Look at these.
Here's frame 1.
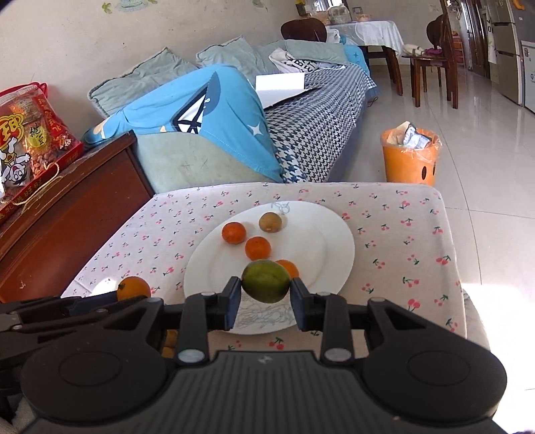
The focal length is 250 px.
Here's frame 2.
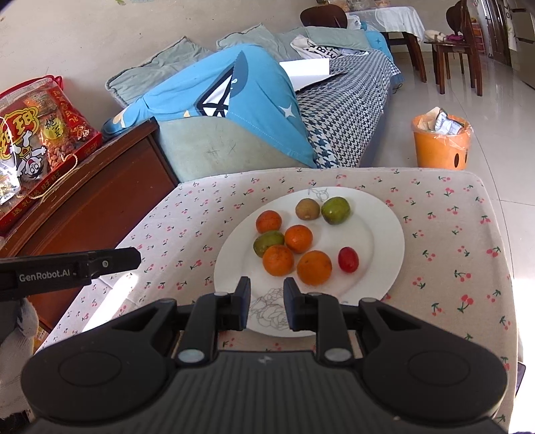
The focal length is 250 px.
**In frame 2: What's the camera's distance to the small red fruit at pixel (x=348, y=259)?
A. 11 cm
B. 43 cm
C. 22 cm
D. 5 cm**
C

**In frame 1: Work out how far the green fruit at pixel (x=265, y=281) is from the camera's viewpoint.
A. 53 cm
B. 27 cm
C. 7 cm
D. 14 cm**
D

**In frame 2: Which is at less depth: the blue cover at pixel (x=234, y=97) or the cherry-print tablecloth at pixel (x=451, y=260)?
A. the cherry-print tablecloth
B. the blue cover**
A

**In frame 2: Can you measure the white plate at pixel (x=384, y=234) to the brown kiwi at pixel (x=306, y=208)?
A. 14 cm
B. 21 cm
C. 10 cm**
C

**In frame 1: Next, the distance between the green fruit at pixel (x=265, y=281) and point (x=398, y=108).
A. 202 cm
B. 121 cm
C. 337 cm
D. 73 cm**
A

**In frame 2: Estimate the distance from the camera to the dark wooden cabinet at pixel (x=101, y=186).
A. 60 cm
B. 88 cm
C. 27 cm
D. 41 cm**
D

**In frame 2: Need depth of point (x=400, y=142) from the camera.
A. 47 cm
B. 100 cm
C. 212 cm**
B

